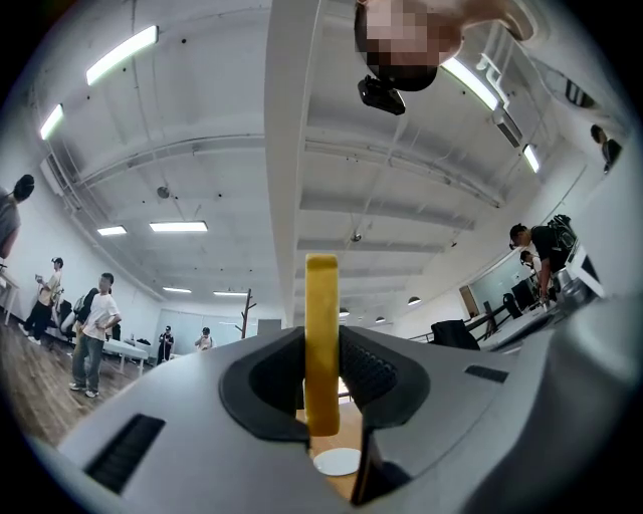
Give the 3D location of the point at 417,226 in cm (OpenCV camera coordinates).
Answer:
(270.0, -78.7, 379.1)

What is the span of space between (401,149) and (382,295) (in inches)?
272.66

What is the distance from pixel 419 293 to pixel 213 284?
8.885 meters

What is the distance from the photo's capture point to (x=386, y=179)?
2.553 meters

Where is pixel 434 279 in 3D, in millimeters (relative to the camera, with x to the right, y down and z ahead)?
(4841, 1075, 5541)

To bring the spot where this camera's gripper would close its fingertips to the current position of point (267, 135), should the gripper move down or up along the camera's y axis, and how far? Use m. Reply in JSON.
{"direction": "up", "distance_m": 0.742}

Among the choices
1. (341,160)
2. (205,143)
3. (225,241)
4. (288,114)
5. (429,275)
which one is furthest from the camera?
(429,275)

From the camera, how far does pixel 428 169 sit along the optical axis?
2080 mm

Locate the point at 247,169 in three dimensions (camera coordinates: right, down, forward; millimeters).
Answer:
(-1211, -1418, 2181)

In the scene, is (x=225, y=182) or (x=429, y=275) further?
(x=429, y=275)

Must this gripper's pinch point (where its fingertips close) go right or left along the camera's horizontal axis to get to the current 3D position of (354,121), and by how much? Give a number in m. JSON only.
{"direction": "right", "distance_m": 0.443}

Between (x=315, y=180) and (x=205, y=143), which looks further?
(x=315, y=180)

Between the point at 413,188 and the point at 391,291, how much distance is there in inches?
219.29

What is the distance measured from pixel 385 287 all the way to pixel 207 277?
760.9 cm

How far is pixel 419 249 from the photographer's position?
4731 mm

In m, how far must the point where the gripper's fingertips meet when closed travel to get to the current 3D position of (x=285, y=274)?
2.070

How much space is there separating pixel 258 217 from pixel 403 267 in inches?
214.34

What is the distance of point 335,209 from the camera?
296.6 centimetres

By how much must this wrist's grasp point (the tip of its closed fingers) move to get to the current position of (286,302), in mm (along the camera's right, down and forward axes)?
(-754, 1010, 3097)

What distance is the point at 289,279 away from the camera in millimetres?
2266

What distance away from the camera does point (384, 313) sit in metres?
7.678

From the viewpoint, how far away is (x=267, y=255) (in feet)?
13.827

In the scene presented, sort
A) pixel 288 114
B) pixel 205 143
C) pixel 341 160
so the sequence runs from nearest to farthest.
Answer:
1. pixel 288 114
2. pixel 205 143
3. pixel 341 160

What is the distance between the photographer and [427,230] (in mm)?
3963

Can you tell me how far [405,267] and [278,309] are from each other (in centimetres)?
536.0

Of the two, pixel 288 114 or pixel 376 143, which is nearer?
pixel 288 114

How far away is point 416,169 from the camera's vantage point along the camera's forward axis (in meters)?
2.169
